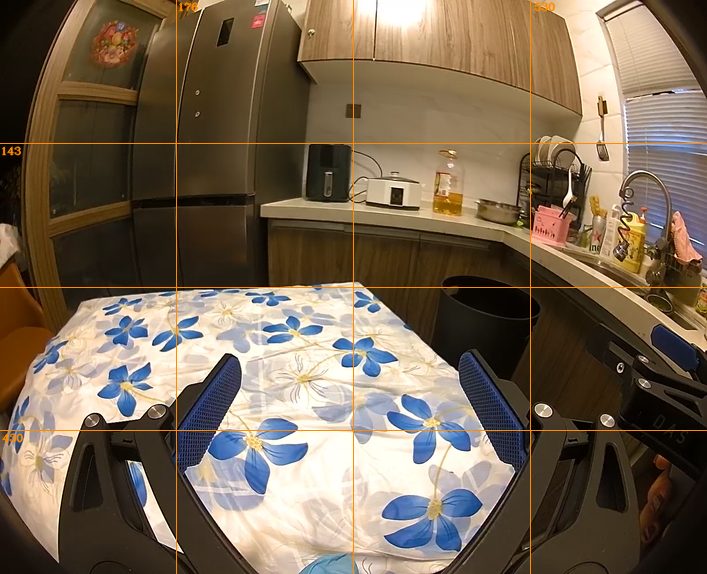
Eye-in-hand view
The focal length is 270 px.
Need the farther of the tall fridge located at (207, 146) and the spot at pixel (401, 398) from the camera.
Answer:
That's the tall fridge located at (207, 146).
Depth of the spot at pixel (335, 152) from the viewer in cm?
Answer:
The spot at pixel (335, 152) sits about 124.6 cm away.
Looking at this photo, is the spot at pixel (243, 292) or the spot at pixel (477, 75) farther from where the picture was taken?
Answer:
It's the spot at pixel (477, 75).
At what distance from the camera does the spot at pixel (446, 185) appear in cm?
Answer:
The spot at pixel (446, 185) sits about 122.8 cm away.
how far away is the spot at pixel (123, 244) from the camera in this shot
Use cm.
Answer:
About 101.9 cm.
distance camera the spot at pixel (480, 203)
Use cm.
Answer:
129.4 cm from the camera.
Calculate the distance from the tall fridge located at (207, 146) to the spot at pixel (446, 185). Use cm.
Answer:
About 110.3 cm, straight-line.
